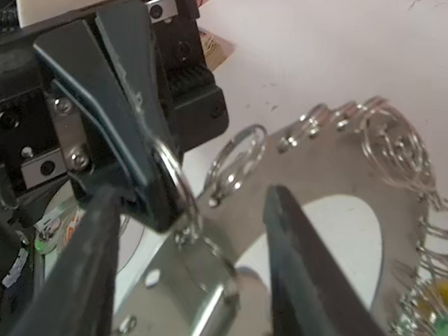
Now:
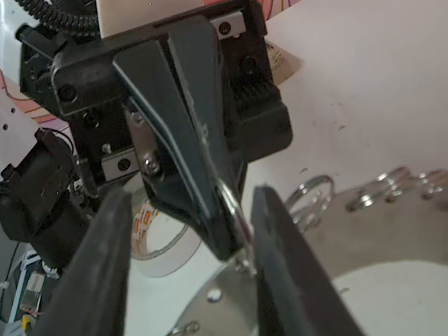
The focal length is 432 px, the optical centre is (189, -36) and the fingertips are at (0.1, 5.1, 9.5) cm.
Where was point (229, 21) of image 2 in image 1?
[161, 4]
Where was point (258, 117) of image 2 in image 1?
[193, 102]
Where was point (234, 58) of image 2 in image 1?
[167, 44]
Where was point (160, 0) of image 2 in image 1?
out of view
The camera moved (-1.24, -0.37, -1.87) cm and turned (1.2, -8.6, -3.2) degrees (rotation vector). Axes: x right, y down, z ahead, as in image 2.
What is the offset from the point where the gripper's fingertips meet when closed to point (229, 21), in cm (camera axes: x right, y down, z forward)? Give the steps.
In image 1: (161, 4)
Lens distortion: small
Without the rotation = (161, 4) rotated by (-1.2, 8.6, 3.2) degrees = (223, 13)
Shift in y = 13 - 21 = -8 px, too small to triangulate
Depth by eye ≈ 21.4 cm
Right of the camera ≈ 2.0 cm
Down from the camera ≈ 2.6 cm
From the fingertips = (right, down, depth) - fingertips = (2.0, 2.6, 21.4) - (0.1, 5.1, 9.5) = (1.9, -2.5, 11.9) cm
Would the fingertips close on that exact spot? no
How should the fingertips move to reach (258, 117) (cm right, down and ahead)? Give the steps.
In image 1: (193, 102)
Lens distortion: small
Without the rotation = (193, 102) rotated by (-1.2, 8.6, 3.2) degrees = (250, 116)
Shift in x = 250 - 258 = -8 px, too small to triangulate
Depth by eye ≈ 20.5 cm
Right of the camera ≈ 3.3 cm
Down from the camera ≈ 6.8 cm
From the fingertips = (right, down, depth) - fingertips = (3.3, 6.8, 20.5) - (0.1, 5.1, 9.5) = (3.2, 1.7, 11.0) cm
Would the fingertips close on that exact spot? no
